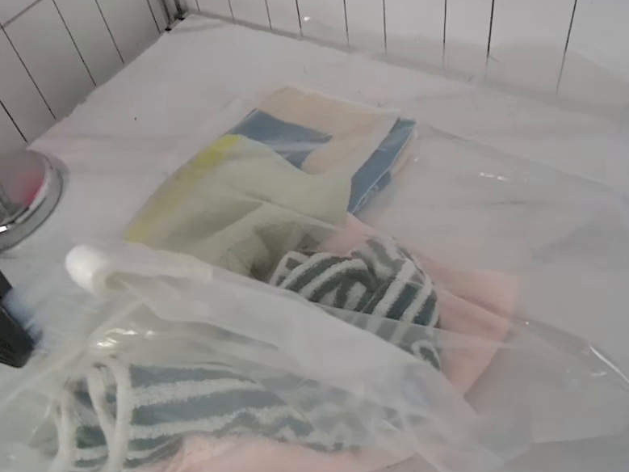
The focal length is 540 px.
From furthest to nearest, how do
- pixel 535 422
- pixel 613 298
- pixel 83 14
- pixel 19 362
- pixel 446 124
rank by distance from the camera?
pixel 83 14 > pixel 446 124 > pixel 613 298 > pixel 535 422 > pixel 19 362

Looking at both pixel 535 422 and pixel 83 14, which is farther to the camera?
pixel 83 14

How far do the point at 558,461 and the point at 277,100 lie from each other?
0.479 m

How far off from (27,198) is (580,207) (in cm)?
57.3

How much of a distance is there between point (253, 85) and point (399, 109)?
199mm

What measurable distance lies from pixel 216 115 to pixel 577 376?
48.2 cm

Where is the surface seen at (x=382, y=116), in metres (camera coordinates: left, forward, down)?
(-0.071, 0.613, -0.116)

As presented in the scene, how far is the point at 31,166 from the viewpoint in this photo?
25.82 inches

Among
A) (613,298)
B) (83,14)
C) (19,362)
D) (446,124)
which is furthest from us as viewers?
(83,14)

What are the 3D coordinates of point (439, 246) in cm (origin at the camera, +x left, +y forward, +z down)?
(-10.7, 48.2, 1.2)

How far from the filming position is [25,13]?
0.729 m

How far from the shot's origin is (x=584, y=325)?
0.408 metres

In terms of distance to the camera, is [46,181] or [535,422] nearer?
[535,422]

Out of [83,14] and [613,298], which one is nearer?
[613,298]

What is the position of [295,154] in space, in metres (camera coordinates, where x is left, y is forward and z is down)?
(0.023, 0.601, -0.078)

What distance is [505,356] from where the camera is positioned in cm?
40.3

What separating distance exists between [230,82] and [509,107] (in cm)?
34.4

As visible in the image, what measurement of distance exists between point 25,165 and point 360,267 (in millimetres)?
464

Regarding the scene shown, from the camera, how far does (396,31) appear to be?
68.0 cm

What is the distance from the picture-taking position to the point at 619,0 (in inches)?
20.32

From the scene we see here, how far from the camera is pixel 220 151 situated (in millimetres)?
622

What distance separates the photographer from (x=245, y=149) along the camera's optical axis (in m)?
0.618

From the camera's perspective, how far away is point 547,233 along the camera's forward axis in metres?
0.472
